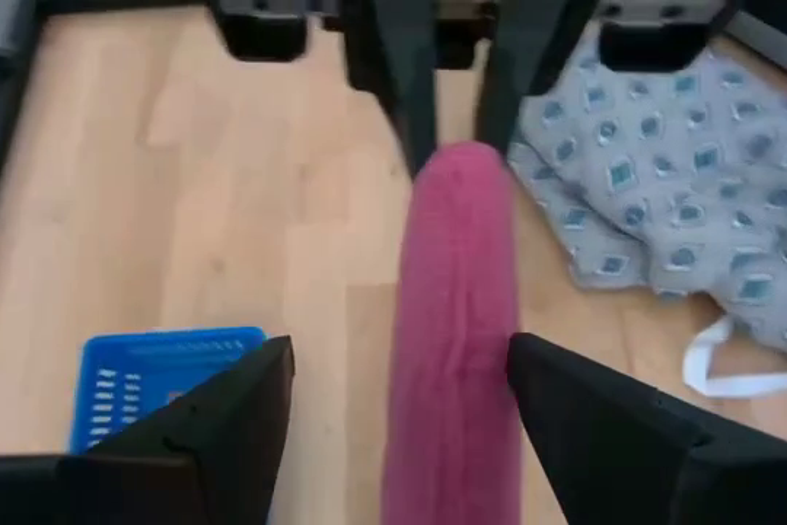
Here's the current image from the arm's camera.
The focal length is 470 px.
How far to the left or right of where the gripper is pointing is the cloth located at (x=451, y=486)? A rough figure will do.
0.01 m to the right

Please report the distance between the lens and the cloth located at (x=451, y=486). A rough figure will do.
approximately 0.10 m

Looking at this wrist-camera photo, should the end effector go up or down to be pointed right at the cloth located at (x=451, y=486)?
down

